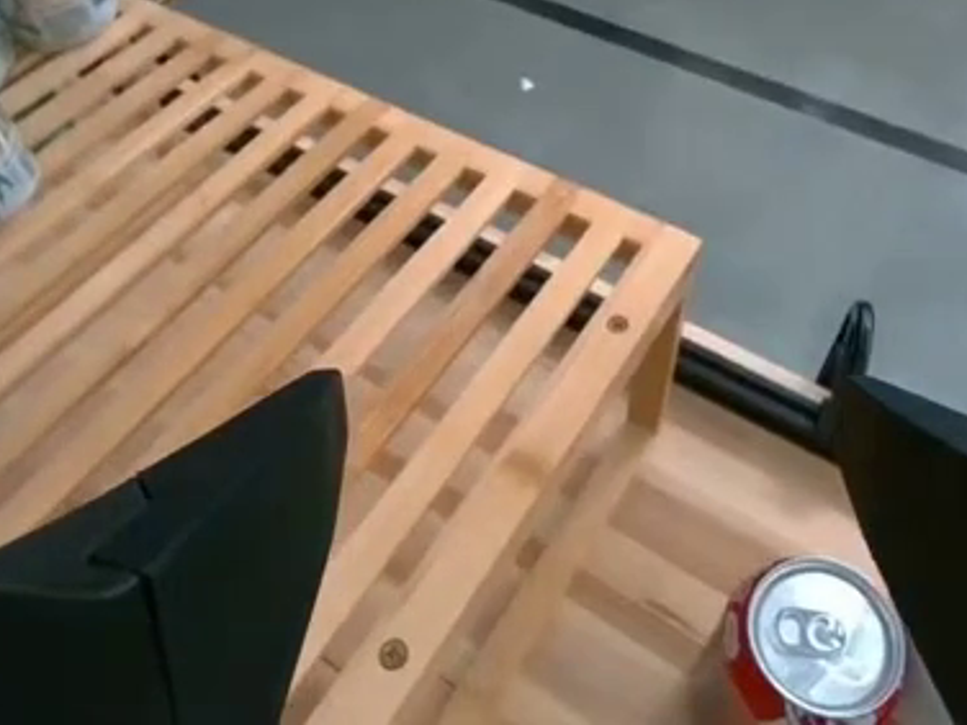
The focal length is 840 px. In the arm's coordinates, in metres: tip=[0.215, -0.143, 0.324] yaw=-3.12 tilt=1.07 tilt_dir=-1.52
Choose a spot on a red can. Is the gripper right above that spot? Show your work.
Red can: at (813, 649)
Where the gripper would land: (601, 711)
Error right in the picture ≈ 0.076 m
Error up in the picture ≈ 0.029 m
Picture right, in the arm's axes = (cos(yaw), sin(yaw)) = (cos(-3.12), sin(-3.12)) = (-1.000, -0.022)
Picture up, in the arm's axes = (-sin(yaw), cos(yaw)) = (0.022, -1.000)
Move = error right × picture right + error up × picture up = 0.076 × (-1.000, -0.022) + 0.029 × (0.022, -1.000) = (-0.075, -0.031) m
New position = tip + move = (0.215, -0.143) + (-0.075, -0.031) = (0.140, -0.174) m
Length of the move = √((-0.075)² + (-0.031)²) = 0.081 m
Lined up (within 0.02 m)? 0.081 ≥ 0.02, so no
